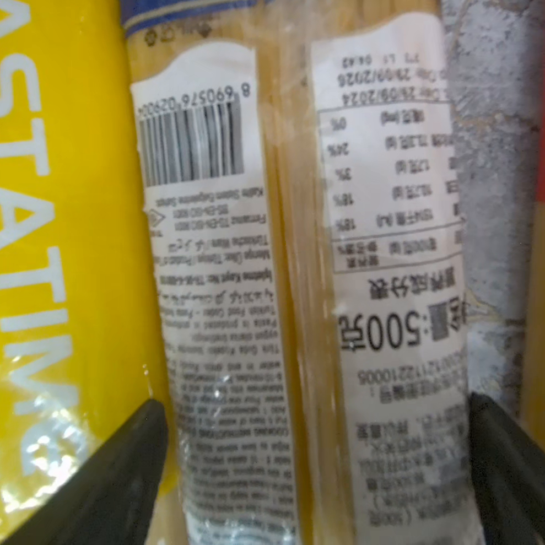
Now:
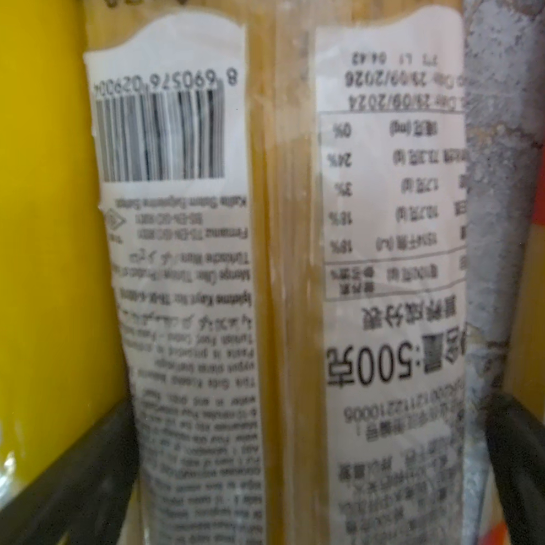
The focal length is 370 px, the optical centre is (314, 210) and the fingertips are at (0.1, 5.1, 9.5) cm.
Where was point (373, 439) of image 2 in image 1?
[387, 401]
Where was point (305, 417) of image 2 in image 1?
[324, 380]
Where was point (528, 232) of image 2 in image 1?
[534, 211]
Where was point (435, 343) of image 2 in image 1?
[440, 312]
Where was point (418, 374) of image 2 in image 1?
[426, 342]
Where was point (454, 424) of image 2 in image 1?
[465, 391]
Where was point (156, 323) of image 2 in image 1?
[193, 302]
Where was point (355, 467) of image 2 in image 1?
[371, 426]
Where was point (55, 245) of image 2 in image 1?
[115, 240]
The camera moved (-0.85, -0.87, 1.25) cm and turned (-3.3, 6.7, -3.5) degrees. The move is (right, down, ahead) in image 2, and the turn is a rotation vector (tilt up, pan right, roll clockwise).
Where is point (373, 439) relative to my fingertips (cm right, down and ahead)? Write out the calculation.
Match in image 1: (387, 401)
Lens distortion: small
Without the rotation = (387, 401) rotated by (3.3, -6.7, 3.5) degrees = (331, 375)
Disparity in y = 375 − 439 = -64 px
Pixels from centre = 375 − 210 = 165 px
Depth = (focal length × move down − pixels from centre × move ahead) ÷ disparity = (370 × (-0.87) − 165 × 1.25) ÷ (-64) = (-321.9 − 206.25) ÷ (-64) = -528.15 ÷ (-64) = 8.3 cm
Right of the camera ≈ 1.3 cm
Down from the camera ≈ 4.8 cm
From the fingertips = (right, down, depth) − fingertips = (1.3, 4.8, 8.3) − (0.1, 5.1, 9.5) = (1.2, -0.3, -1.2) cm
Between the fingers? yes
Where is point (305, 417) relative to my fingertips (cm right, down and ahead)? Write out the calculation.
Match in image 1: (324, 380)
Lens distortion: small
Without the rotation = (324, 380) rotated by (3.3, -6.7, 3.5) degrees = (271, 355)
Disparity in y = 355 − 417 = -62 px
Pixels from centre = 355 − 210 = 145 px
Depth = (focal length × move down − pixels from centre × move ahead) ÷ disparity = (370 × (-0.87) − 145 × 1.25) ÷ (-62) = (-321.9 − 181.25) ÷ (-62) = -503.15 ÷ (-62) = 8.1 cm
Right of the camera ≈ -0.2 cm
Down from the camera ≈ 4.2 cm
From the fingertips = (right, down, depth) − fingertips = (-0.2, 4.2, 8.1) − (0.1, 5.1, 9.5) = (-0.3, -0.9, -1.4) cm
Between the fingers? maybe
